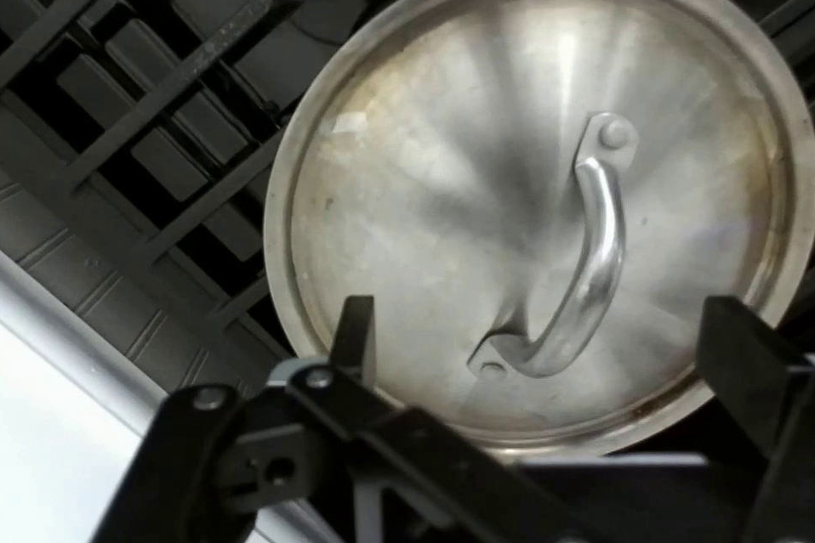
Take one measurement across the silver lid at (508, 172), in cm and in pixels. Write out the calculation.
Physical size ≈ 18.7 cm
Opposite edges: (318, 75), (784, 313)
Size in the image = √((784 − 318)² + (313 − 75)²) = 523 px
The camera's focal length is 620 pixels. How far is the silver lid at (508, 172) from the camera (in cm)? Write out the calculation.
Depth = focal length × physical size / size in the image = 620 × 18.7 / 523 = 22.2 cm
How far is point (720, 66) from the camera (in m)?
0.198
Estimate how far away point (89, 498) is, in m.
0.352
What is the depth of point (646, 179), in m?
0.204
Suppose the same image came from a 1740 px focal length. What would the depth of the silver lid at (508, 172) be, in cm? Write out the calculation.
Depth = focal length × physical size / size in the image = 1740 × 18.7 / 523 = 62.2 cm
